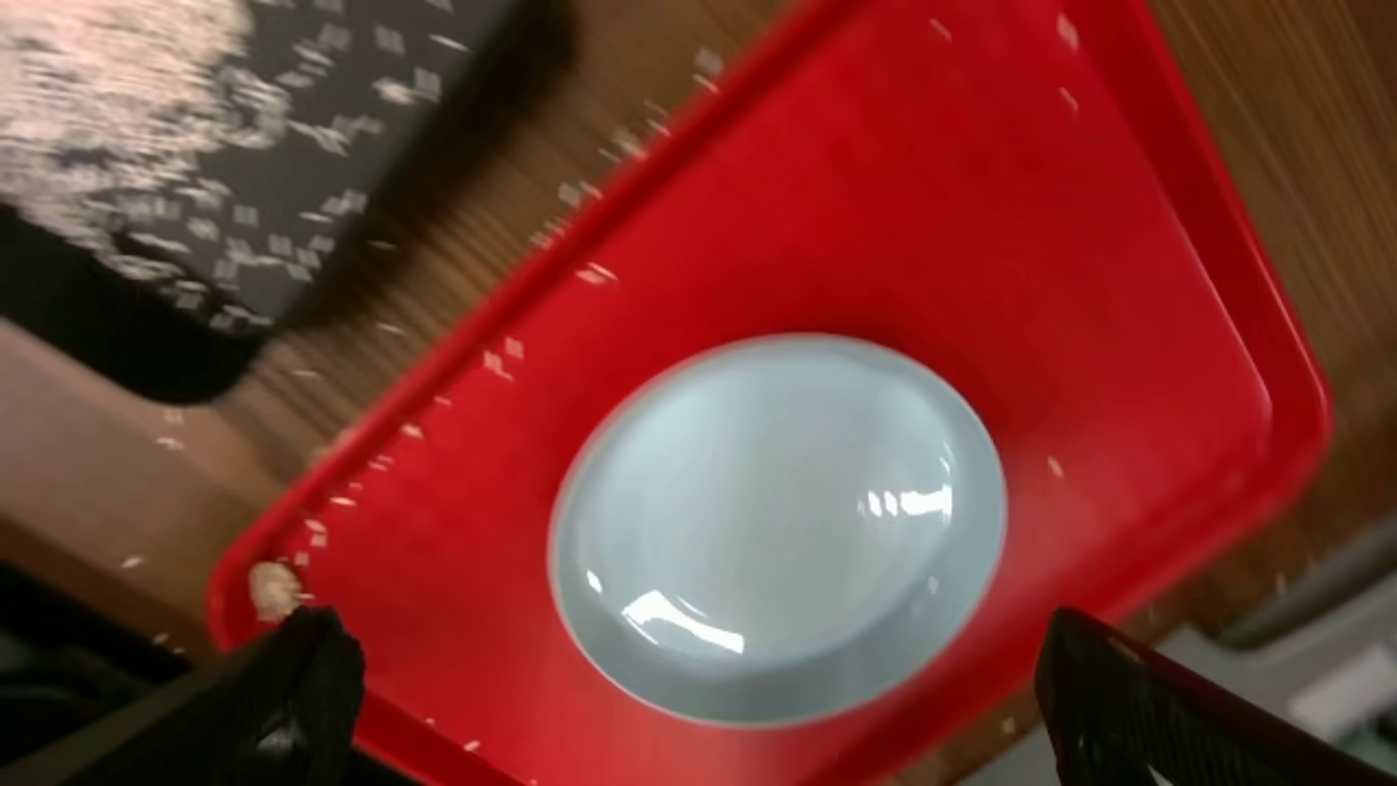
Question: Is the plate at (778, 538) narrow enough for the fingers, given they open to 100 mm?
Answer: No.

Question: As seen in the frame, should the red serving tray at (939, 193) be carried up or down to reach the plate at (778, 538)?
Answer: down

